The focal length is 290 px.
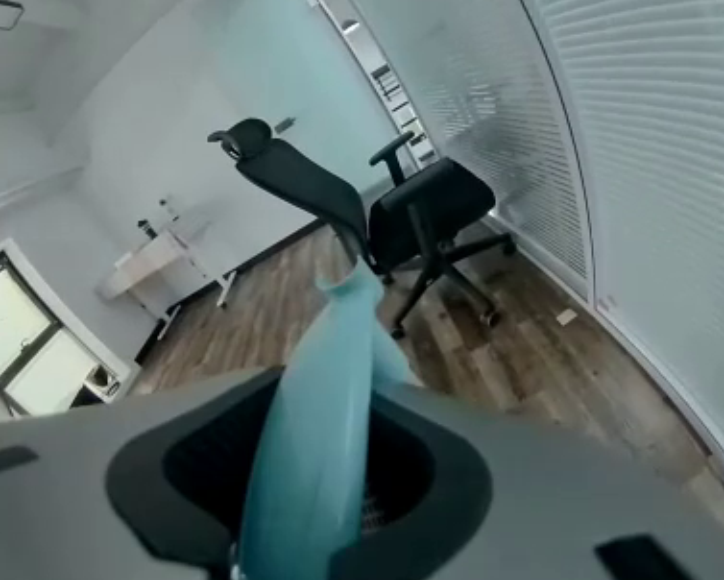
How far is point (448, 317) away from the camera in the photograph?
1.253 metres

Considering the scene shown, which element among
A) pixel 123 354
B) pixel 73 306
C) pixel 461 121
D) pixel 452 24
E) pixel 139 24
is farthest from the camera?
pixel 123 354

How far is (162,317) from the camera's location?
296.7cm

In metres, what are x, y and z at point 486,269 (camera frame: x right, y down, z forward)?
(0.577, -0.080, 1.316)

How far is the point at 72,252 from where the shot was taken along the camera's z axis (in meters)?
2.100

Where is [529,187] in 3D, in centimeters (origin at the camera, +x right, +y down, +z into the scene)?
(58.9, -33.0, 91.1)

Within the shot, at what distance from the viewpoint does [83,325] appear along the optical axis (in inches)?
81.02

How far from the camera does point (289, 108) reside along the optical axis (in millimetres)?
2110

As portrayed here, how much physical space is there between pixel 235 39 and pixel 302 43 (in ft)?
1.964

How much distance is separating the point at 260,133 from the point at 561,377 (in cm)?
139.1

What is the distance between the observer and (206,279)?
300.4cm

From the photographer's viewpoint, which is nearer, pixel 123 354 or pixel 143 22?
pixel 143 22

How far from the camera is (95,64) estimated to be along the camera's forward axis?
1529 millimetres

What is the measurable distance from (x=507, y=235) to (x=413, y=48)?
0.910 metres

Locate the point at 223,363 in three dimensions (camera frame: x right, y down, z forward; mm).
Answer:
(-930, 539, 1867)

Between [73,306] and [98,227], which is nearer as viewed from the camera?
[73,306]

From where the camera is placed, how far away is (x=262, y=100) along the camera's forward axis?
203.9cm

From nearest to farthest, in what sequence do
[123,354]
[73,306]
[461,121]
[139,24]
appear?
[461,121]
[139,24]
[73,306]
[123,354]

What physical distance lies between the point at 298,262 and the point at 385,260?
1.604m

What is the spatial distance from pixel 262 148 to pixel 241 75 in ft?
5.498

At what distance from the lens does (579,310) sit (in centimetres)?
93.1

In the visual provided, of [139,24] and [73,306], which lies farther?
[73,306]

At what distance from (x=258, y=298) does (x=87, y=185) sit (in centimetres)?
242.7
